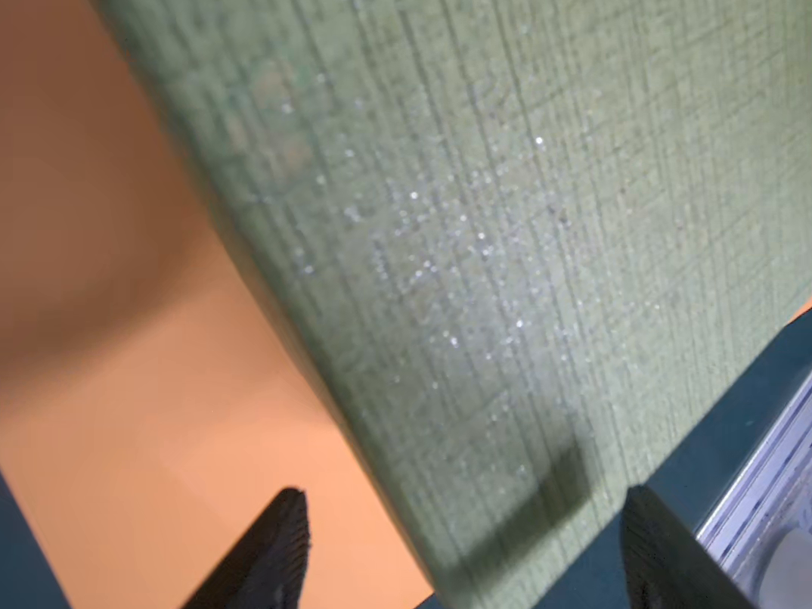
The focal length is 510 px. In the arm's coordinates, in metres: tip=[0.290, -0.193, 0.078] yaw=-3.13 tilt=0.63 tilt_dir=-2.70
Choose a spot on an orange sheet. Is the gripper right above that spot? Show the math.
Orange sheet: at (147, 410)
Spot straight below the gripper: (468, 525)
Error right in the image ≈ -0.049 m
Error up in the image ≈ 0.007 m
Image right, in the arm's axes = (cos(yaw), sin(yaw)) = (cos(-3.13), sin(-3.13)) = (-1.000, -0.012)
Image up, in the arm's axes = (-sin(yaw), cos(yaw)) = (0.012, -1.000)
Move = error right · image right + error up · image up = -0.049 · (-1.000, -0.012) + 0.007 · (0.012, -1.000) = (0.049, -0.006) m
Goal = tip + move = (0.290, -0.193) + (0.049, -0.006) = (0.339, -0.199) m
Length of the move = √(0.049² + (-0.006)²) = 0.049 m
Lined up (within 0.02 m)? 0.049 ≥ 0.02, so no
